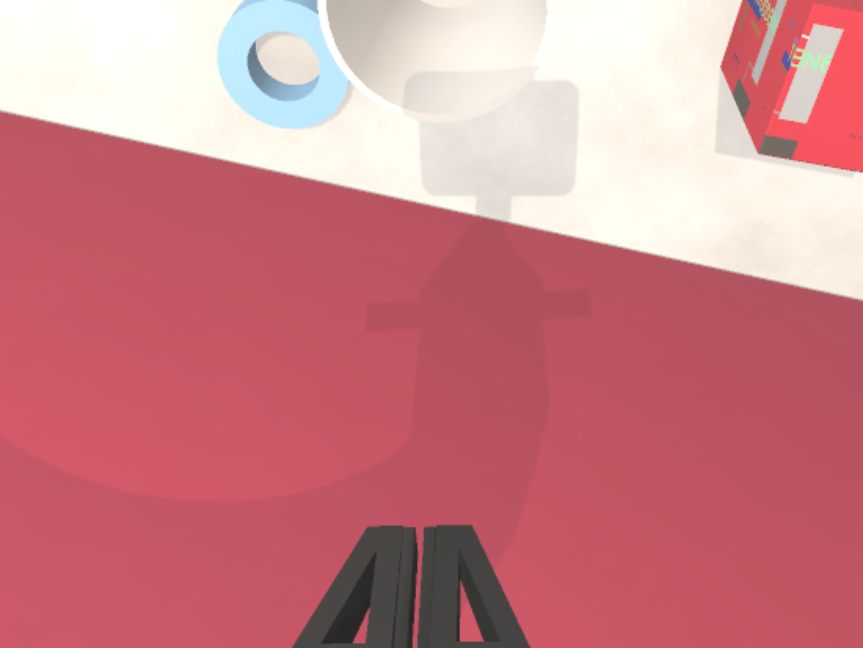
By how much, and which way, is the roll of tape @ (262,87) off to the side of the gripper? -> 9.3cm to the left
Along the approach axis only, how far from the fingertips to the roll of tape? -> 34.9cm
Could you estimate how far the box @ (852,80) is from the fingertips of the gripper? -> 31.0cm
